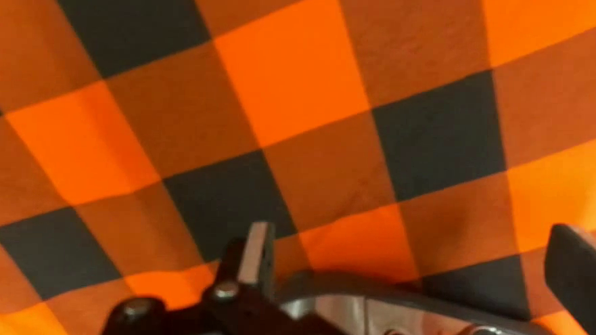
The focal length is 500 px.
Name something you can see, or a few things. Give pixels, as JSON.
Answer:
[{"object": "toaster", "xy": [340, 319]}]

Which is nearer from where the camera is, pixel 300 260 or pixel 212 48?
pixel 212 48

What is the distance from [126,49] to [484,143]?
0.125 metres

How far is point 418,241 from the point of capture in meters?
0.195

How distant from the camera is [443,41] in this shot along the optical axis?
0.511 feet

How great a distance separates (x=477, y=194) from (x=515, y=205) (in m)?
0.016

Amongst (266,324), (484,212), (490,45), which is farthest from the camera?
(484,212)

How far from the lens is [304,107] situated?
0.561ft

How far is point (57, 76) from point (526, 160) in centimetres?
16.5

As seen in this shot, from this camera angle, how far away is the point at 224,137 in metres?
0.179

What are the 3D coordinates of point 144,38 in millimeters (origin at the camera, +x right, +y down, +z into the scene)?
(-49, -41, 164)

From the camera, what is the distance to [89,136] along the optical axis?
18.3 centimetres

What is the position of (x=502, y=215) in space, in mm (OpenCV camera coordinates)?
(78, 18, 186)

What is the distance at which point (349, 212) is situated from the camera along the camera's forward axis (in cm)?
19.1

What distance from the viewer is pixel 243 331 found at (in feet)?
0.335

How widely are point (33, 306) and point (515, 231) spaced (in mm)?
213

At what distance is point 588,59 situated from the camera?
0.155 m

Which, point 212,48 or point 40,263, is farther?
point 40,263
